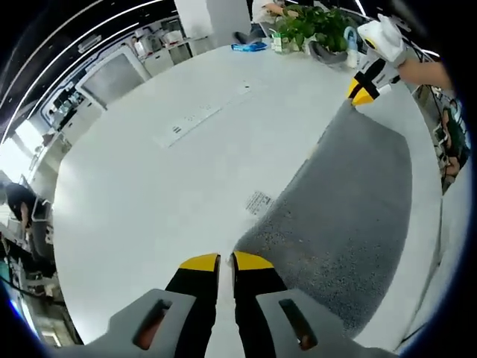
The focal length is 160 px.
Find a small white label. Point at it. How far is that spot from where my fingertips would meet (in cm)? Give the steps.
Where the fingertips would meet: pixel (229, 242), depth: about 12.4 cm
Small white label: pixel (258, 203), depth: about 18.3 cm
Ahead = object depth - fingertip depth = 18.3 - 12.4 = 5.9 cm
Right of the fingertips: about 3.4 cm
Down from the fingertips: about -2.5 cm
Straight-line distance = sqrt(ahead^2 + right^2 + down^2) = sqrt(5.9^2 + 3.4^2 + (-2.5)^2) = 7.3 cm
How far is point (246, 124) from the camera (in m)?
0.260
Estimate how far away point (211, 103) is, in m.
0.319
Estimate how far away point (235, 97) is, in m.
0.316
